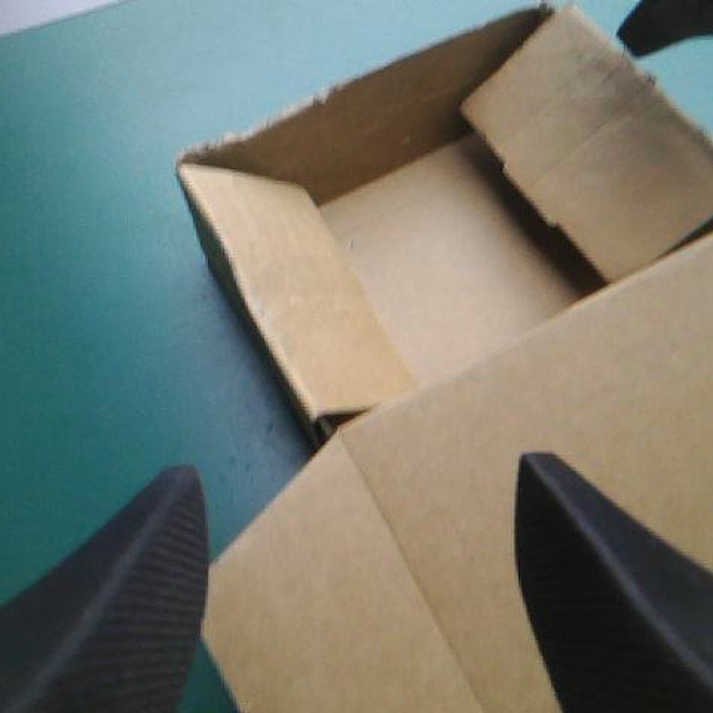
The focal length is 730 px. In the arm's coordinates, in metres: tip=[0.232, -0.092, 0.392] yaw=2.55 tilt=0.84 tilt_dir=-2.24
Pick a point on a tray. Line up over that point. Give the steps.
Tray: at (455, 251)
Spot straight below the gripper: (312, 644)
Gap right in the image: about 0.100 m
Gap up in the image: about 0.248 m
Image right, in the arm's axes = (cos(yaw), sin(yaw)) = (cos(2.55), sin(2.55)) = (-0.830, 0.558)
Image up, in the arm's axes = (-sin(yaw), cos(yaw)) = (-0.558, -0.830)
Move = gap right * image right + gap up * image up = 0.100 * (-0.830, 0.558) + 0.248 * (-0.558, -0.830) = (-0.221, -0.150) m
New position = tip + move = (0.232, -0.092) + (-0.221, -0.150) = (0.011, -0.242) m
Distance to move = sqrt((-0.221)^2 + (-0.150)^2) = 0.267 m
Already lined up (within 0.02 m)? 0.267 >= 0.02, so no
